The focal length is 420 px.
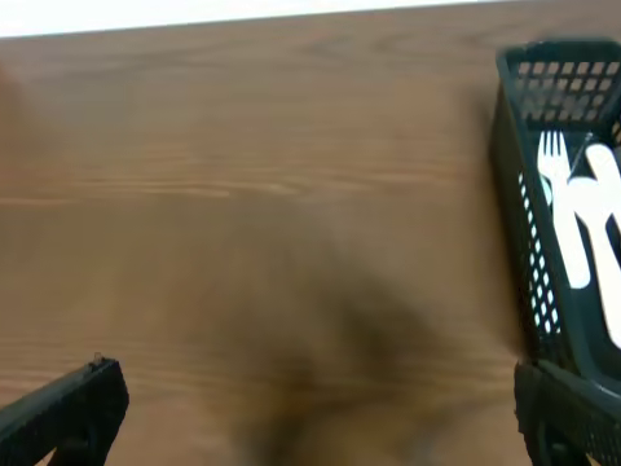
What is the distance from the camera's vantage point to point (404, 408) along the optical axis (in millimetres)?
267

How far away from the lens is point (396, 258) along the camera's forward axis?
1.107 feet

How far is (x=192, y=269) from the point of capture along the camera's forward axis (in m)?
0.348

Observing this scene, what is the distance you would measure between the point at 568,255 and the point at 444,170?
0.426 feet

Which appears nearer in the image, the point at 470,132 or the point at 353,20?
the point at 470,132

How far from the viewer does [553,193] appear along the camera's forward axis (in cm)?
34.8

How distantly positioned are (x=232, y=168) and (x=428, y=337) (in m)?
0.245

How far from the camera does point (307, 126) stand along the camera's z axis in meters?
0.449

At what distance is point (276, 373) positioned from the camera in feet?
0.947

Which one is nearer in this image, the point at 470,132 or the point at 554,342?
the point at 554,342

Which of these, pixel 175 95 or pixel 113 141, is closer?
pixel 113 141

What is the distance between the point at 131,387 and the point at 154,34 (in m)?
0.518

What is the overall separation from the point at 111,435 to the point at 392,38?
0.557 m

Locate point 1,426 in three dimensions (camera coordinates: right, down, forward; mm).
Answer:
(-47, 30, 64)

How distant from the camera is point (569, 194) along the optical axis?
13.61 inches

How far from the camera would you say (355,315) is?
12.21 inches

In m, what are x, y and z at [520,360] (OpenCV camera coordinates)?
(0.141, 0.085, 0.278)
